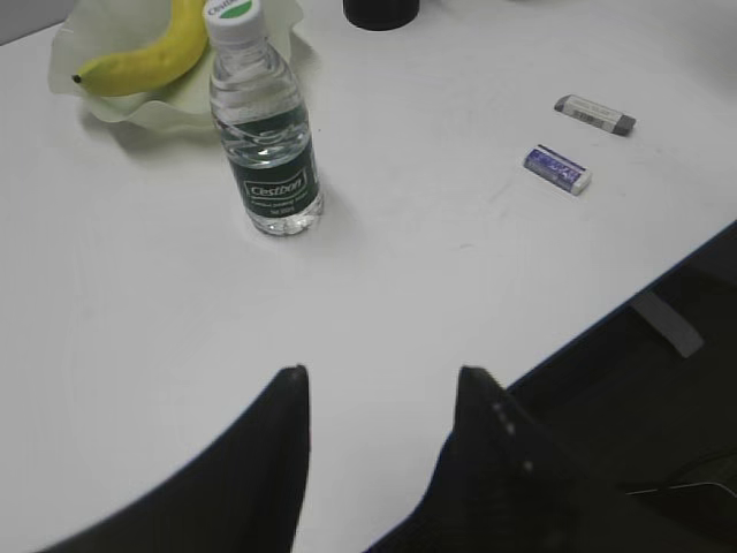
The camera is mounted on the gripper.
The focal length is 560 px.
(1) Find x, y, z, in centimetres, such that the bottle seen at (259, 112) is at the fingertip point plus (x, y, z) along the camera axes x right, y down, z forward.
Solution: [-6.6, -11.8, 21.0]
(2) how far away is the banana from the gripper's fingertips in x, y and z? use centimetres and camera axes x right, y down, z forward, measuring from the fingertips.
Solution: [-19.0, -18.8, 35.2]
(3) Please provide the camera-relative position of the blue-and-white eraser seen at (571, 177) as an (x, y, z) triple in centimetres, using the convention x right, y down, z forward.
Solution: [15.4, -5.7, 43.1]
